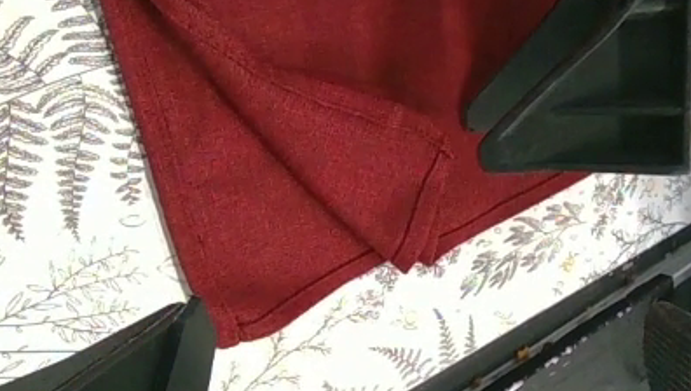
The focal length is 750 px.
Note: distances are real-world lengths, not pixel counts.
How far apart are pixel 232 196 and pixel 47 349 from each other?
86 mm

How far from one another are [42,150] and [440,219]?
0.593 feet

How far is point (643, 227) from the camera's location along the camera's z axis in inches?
19.46

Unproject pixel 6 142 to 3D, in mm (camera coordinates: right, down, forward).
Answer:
(-108, -17, 256)

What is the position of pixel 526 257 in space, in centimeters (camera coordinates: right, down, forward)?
(10.4, 3.6, 42.2)

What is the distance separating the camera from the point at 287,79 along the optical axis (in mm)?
304

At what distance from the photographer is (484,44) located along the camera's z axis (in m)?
0.370

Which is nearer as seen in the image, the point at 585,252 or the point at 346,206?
the point at 346,206

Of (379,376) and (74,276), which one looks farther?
(379,376)

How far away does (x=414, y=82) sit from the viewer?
34.8 centimetres

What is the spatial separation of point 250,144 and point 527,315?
21.3 centimetres

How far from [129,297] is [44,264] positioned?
33mm

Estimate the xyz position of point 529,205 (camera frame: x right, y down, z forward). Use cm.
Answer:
(10.2, 0.5, 40.7)

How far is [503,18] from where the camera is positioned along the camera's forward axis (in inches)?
14.77

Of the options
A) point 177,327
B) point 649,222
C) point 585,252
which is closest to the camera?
point 177,327

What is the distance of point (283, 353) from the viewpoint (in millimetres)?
332

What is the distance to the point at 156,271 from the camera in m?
0.292

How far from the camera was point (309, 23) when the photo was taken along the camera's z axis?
1.019 ft

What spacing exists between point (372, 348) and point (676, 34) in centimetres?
19.8

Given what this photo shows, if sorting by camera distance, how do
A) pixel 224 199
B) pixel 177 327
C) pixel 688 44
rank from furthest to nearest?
pixel 224 199
pixel 688 44
pixel 177 327

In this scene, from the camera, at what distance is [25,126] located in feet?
0.848

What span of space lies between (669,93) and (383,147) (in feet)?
0.410

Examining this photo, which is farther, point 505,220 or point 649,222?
point 649,222
